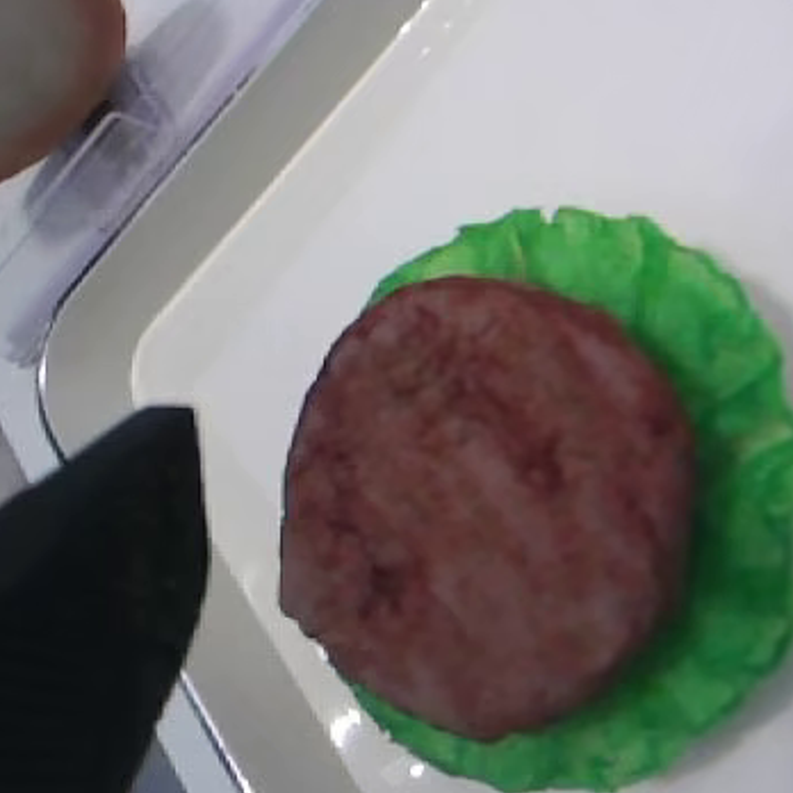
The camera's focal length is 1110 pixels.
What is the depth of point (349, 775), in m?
0.272
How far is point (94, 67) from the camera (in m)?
0.328
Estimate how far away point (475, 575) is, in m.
0.210
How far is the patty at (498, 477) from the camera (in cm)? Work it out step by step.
Actual size: about 8.4 cm
Endpoints: (419, 717), (559, 297)
Apparent size = sqrt((559 - 419)^2 + (717 - 297)^2) = 443 px
Depth = focal length * actual size / apparent size = 1110 * 8.4 / 443 = 21.0 cm
